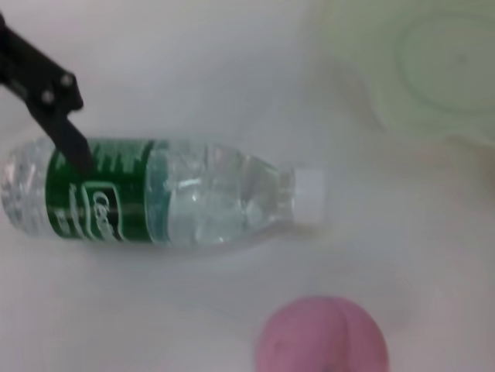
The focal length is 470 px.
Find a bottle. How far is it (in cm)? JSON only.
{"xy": [168, 193], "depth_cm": 25.1}
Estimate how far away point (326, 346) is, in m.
0.26
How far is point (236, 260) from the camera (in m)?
0.28
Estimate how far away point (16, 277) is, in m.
0.29
